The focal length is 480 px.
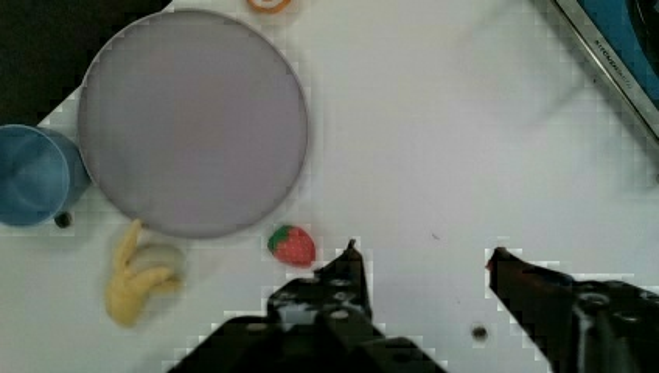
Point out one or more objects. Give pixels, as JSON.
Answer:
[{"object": "strawberry", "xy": [292, 246]}]

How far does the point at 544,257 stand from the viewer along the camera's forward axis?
53.2cm
